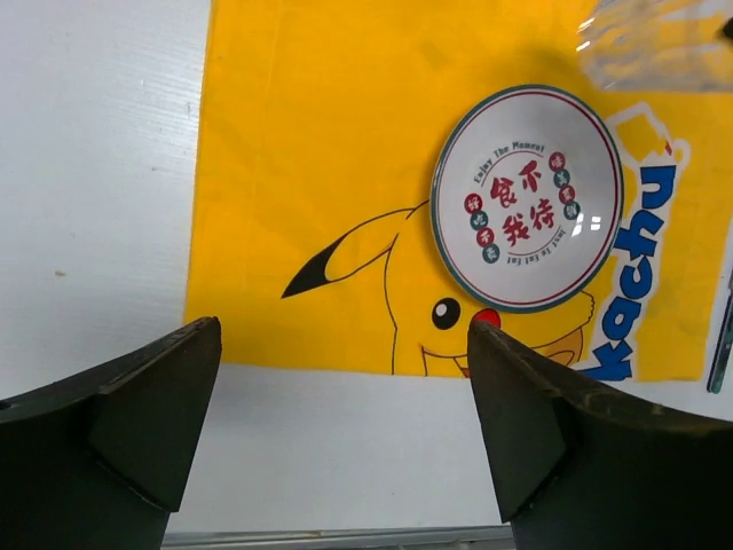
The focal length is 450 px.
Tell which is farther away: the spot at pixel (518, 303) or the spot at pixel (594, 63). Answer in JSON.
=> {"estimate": "spot at pixel (518, 303)"}
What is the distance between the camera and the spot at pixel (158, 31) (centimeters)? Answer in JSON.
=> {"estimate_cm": 31.7}
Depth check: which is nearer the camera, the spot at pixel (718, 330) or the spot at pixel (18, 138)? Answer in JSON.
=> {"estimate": "spot at pixel (18, 138)"}
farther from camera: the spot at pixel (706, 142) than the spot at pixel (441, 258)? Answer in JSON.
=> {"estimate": true}
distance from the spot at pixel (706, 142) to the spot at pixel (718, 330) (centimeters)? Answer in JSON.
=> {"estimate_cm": 21.4}
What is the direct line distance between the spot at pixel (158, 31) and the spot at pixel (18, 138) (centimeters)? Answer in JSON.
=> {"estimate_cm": 12.1}
